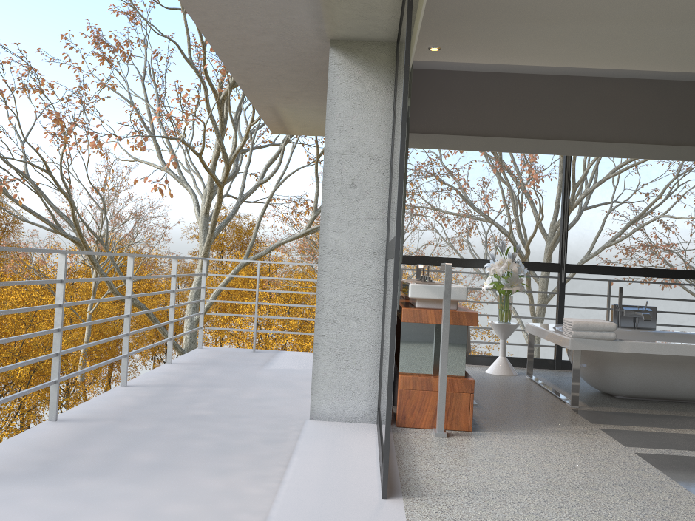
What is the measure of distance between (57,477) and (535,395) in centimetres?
363

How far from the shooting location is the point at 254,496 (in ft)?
8.64

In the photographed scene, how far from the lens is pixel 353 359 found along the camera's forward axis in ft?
13.0

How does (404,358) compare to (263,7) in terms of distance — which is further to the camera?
(404,358)

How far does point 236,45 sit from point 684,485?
3510 millimetres

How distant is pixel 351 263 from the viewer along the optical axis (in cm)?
396

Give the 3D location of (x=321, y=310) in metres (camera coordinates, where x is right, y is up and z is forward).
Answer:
(-0.16, -0.30, 3.96)

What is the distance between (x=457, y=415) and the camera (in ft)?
12.8

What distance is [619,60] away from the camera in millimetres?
5480

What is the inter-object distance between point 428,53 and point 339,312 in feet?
8.95

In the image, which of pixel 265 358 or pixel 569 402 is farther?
pixel 265 358

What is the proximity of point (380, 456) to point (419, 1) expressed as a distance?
2246mm

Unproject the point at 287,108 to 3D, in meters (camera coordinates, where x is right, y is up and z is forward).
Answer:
(-0.53, 1.35, 5.81)

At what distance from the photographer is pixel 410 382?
12.8ft

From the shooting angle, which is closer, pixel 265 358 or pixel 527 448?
pixel 527 448

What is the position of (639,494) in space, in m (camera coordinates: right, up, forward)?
(1.30, -1.04, 2.92)

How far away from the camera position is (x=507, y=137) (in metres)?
6.67

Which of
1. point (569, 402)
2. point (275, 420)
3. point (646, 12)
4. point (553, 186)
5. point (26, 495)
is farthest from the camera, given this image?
point (553, 186)

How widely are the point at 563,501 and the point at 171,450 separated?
1818 mm

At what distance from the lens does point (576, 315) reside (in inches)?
315

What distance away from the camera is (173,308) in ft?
18.9

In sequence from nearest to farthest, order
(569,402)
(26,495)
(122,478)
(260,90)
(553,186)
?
(26,495)
(122,478)
(569,402)
(260,90)
(553,186)

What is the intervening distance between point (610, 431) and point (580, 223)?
454 cm
